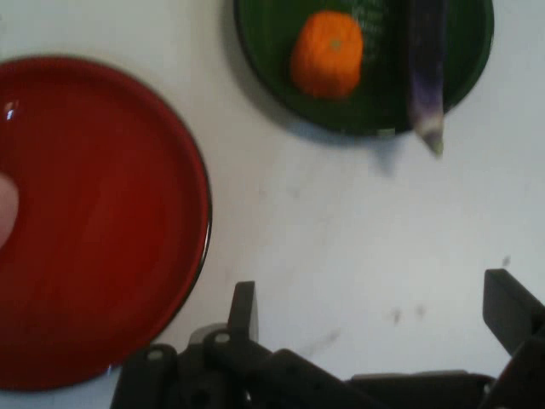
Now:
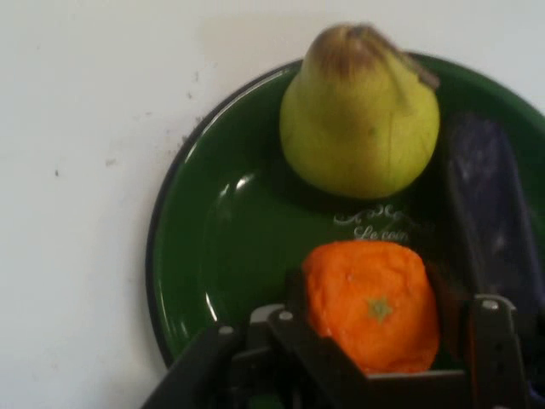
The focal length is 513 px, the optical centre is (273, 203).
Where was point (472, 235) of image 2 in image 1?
[414, 14]
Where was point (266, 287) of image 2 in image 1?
[294, 30]
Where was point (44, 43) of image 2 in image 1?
out of view
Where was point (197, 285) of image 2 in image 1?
[257, 17]
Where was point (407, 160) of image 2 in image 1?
out of view
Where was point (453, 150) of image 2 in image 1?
out of view
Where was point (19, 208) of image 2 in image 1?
out of view
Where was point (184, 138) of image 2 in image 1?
out of view
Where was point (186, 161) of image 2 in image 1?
out of view
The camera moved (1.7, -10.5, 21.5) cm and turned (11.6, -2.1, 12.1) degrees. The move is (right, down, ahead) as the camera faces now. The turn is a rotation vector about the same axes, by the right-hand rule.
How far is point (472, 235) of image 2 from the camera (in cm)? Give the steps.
Match in image 1: (414, 14)
Lens distortion: small
With the camera's turn undone = (414, 14) rotated by (-11.6, 2.1, -12.1) degrees = (395, 98)
Parallax in y = 98 - 235 = -137 px
Pixels from centre = 98 - 203 = -105 px
Depth = (focal length × move down - pixels from centre × move ahead) / parallax = (513 × (-10.5) - (-105) × 21.5) / (-137) = (-5386.5 - (-2257.5)) / (-137) = -3129 / (-137) = 22.8 cm
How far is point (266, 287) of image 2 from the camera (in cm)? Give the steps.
Match in image 1: (294, 30)
Lens distortion: small
With the camera's turn undone = (294, 30) rotated by (-11.6, 2.1, -12.1) degrees = (287, 136)
Parallax in y = 136 - 287 = -151 px
Pixels from centre = 136 - 203 = -67 px
Depth = (focal length × move down - pixels from centre × move ahead) / parallax = (513 × (-10.5) - (-67) × 21.5) / (-151) = (-5386.5 - (-1440.5)) / (-151) = -3946 / (-151) = 26.1 cm
